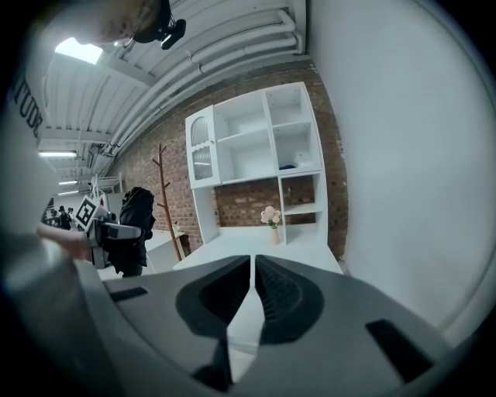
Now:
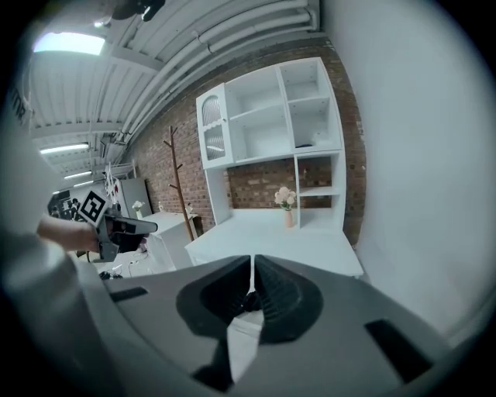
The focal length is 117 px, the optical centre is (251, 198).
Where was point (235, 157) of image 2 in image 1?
[222, 178]
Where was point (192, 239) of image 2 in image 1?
[180, 258]
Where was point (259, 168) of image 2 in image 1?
[245, 187]
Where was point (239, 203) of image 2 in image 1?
[227, 221]
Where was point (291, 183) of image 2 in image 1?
[276, 201]
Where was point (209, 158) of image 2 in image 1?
[197, 178]
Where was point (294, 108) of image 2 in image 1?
[277, 131]
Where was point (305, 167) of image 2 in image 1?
[289, 186]
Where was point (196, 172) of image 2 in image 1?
[183, 190]
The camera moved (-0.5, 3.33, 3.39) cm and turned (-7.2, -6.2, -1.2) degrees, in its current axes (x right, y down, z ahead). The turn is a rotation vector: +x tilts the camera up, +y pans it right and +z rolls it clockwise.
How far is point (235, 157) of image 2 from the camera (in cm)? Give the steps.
In image 1: (222, 178)
Lens distortion: small
Corrected for the turn = (222, 178) rotated by (7.2, 6.2, 1.2) degrees = (235, 163)
Shift in y = 163 - 157 = 6 px, too small to triangulate
Depth: about 82.0 cm
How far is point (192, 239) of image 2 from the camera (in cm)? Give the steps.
In image 1: (180, 258)
Lens distortion: too large to triangulate
Depth: about 109.5 cm
